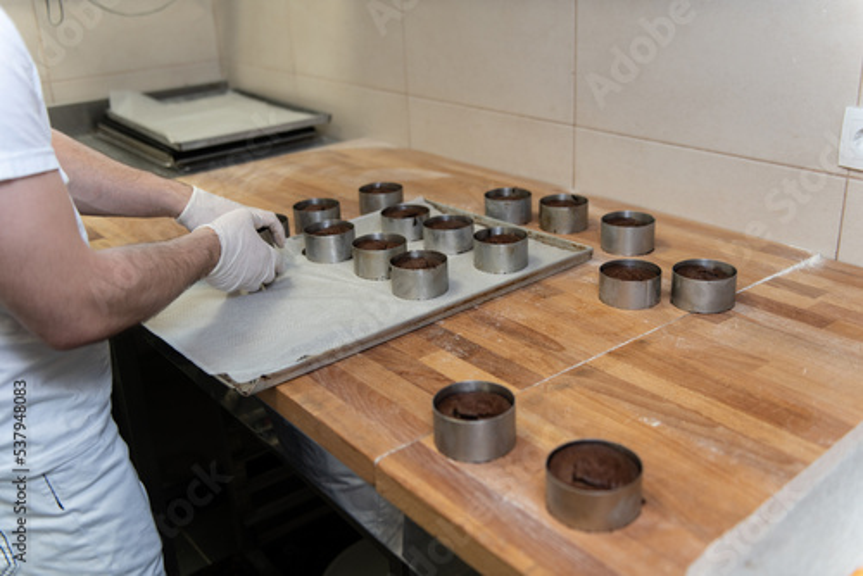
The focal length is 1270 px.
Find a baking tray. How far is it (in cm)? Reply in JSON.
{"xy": [332, 309], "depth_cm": 153.7}
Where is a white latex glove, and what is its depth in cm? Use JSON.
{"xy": [214, 209], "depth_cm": 169.1}
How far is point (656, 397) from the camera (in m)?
1.34
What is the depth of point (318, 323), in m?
1.50
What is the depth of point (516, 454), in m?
1.27
